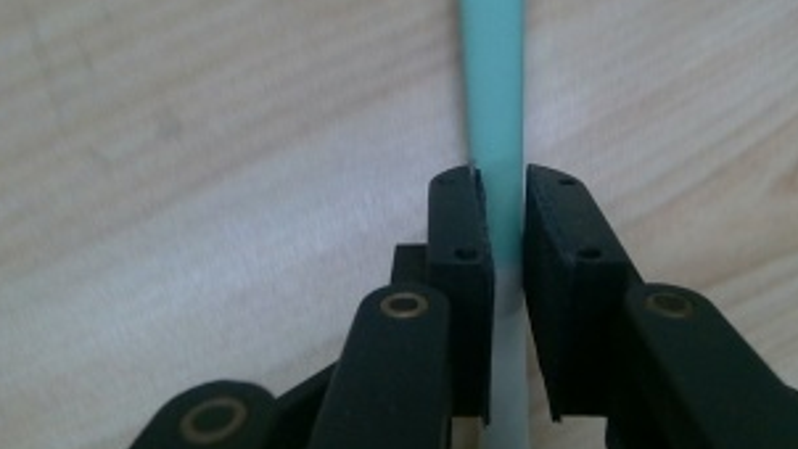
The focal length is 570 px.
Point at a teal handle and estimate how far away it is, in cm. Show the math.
Position in the image: (492, 106)
Edge pixels: (463, 64), (521, 64)
Apparent span = 521 - 463 = 58 px
Real span: about 1.0 cm
Distance = focal length * real span / apparent span = 570 * 1.0 / 58 = 9.8 cm
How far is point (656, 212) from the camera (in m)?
0.119
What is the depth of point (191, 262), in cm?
11.5
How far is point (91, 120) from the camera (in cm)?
12.2
